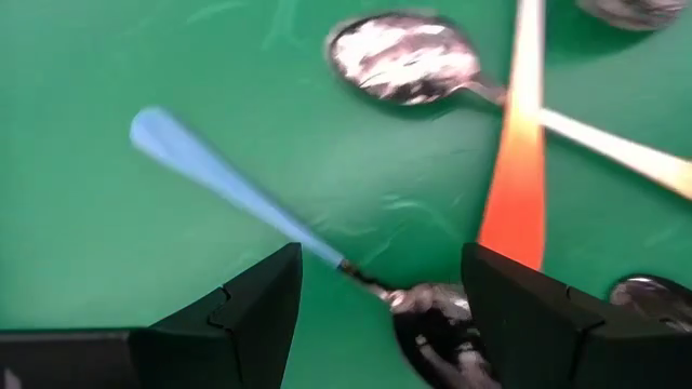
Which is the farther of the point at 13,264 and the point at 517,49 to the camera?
the point at 13,264

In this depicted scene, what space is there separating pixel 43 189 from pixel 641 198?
0.694 ft

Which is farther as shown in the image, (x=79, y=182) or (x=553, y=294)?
(x=79, y=182)

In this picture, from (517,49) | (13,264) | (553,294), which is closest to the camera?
(553,294)

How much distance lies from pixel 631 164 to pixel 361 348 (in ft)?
0.35

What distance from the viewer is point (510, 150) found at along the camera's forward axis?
109mm

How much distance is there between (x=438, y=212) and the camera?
11.9cm

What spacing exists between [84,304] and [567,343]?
15.1 centimetres

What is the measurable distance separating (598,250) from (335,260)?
86 mm

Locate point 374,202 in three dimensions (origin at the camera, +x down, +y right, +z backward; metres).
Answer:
(0.002, 0.009, -0.121)

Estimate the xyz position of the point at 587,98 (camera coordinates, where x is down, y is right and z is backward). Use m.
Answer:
(-0.033, 0.080, -0.116)

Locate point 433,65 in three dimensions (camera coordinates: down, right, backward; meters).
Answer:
(-0.044, 0.028, -0.116)

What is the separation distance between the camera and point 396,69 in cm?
11.7

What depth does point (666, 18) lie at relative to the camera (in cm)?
10.9

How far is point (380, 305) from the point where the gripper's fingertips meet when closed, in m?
0.02

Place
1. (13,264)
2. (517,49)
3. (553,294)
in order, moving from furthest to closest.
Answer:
(13,264)
(517,49)
(553,294)

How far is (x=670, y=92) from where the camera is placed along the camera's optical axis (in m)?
0.11

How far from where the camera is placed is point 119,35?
0.13m

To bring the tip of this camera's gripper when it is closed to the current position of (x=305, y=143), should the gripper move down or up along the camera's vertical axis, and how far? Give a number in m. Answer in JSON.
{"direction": "up", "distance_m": 0.038}

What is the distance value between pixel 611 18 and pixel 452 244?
84 millimetres

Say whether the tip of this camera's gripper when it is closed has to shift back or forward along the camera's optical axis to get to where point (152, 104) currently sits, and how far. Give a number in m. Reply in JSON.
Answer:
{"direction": "forward", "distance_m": 0.021}

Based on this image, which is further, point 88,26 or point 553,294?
point 88,26

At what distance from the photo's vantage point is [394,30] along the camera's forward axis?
4.74 inches

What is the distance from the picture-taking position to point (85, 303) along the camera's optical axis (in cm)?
12.7

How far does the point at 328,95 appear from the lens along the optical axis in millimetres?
125

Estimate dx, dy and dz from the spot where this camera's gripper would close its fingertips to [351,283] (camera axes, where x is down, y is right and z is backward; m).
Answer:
(0.010, -0.009, -0.011)

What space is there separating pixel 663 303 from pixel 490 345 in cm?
6.5
